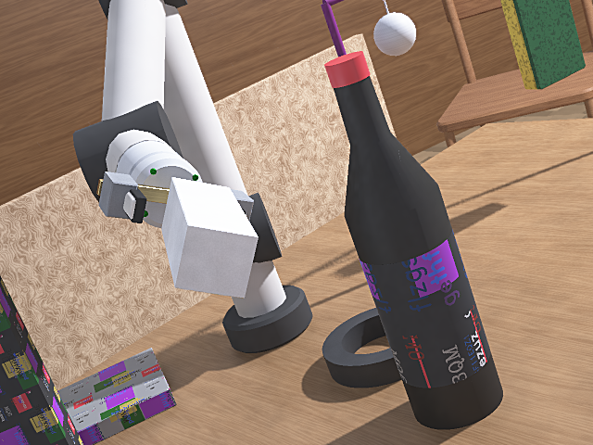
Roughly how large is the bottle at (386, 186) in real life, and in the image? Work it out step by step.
True size ~ 30.4 cm
Endpoints: (343, 56), (466, 425)
Size in pixels = sqrt((466 - 343)**2 + (425 - 56)**2) = 389 px
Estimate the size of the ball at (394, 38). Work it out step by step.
True size ~ 4.5 cm
Endpoints: (394, 13), (394, 55)
Size in pixels = 55 - 13 = 42 px
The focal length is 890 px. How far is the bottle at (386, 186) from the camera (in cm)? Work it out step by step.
Depth = focal length * true size / size in pixels = 890 * 30.4 / 389 = 69.6 cm
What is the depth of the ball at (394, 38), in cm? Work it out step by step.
Depth = focal length * true size / size in pixels = 890 * 4.5 / 42 = 95.4 cm
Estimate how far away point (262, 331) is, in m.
0.95
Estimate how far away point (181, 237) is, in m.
0.56
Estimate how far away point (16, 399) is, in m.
0.80
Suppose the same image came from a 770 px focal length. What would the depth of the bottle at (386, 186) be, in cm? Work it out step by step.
Depth = focal length * true size / size in pixels = 770 * 30.4 / 389 = 60.2 cm
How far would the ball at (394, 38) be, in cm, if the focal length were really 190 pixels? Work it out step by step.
Depth = focal length * true size / size in pixels = 190 * 4.5 / 42 = 20.4 cm
